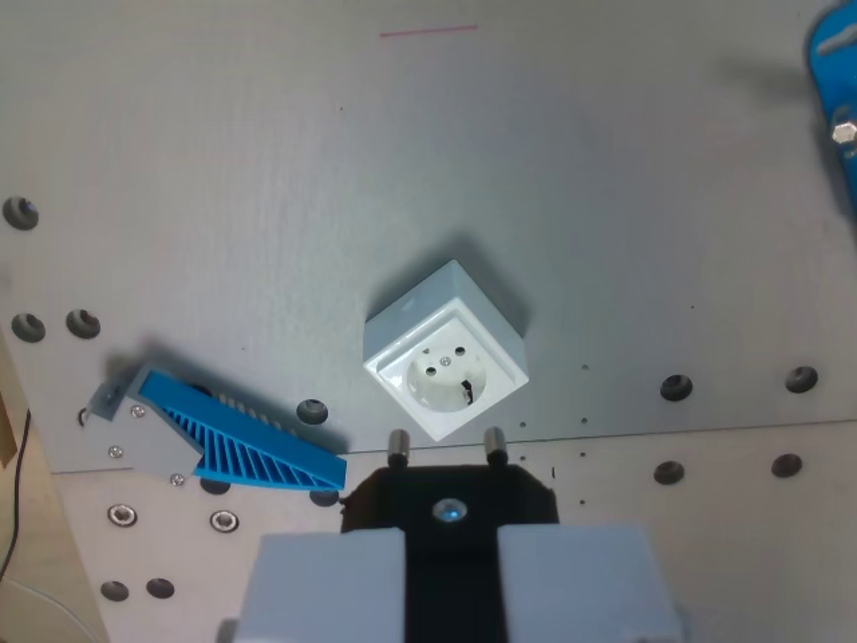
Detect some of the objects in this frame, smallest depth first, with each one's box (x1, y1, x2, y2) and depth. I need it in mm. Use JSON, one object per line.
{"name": "white power socket", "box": [364, 261, 529, 441], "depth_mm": 415}
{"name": "blue plastic bracket", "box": [139, 370, 347, 490], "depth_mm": 446}

